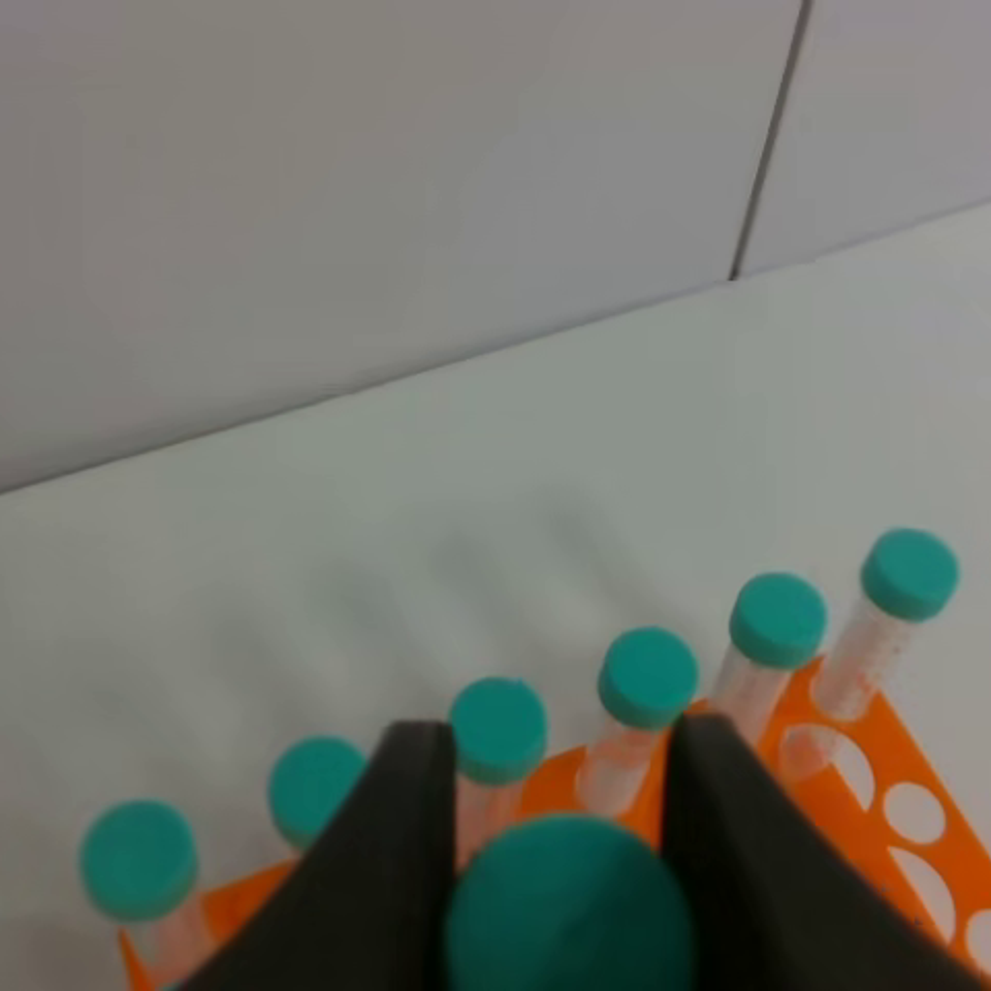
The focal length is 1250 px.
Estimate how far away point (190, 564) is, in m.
0.359
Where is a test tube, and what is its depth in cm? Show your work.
Location: (570, 925)
Edges: (453, 902), (684, 902)
Size in pixels = 684 - 453 = 231 px
Real size ~ 1.8 cm
Distance = focal length * real size / size in pixels = 1250 * 1.8 / 231 = 9.7 cm
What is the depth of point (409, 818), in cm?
9.9
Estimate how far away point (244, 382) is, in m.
0.397
